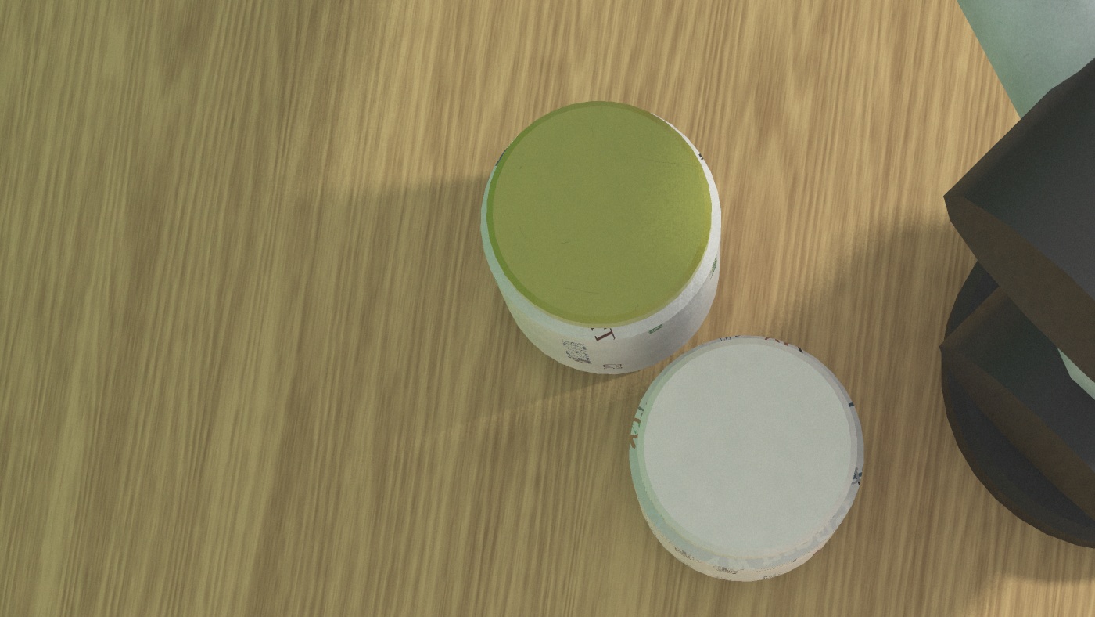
The direct distance between the jar at column 745, row 457 and the point at column 877, row 72 works out to 18.3 centimetres.
The photo places the jar at column 745, row 457 at a depth of 100.2 centimetres.
In camera coordinates, the point at column 16, row 268 has a depth of 113.1 centimetres.
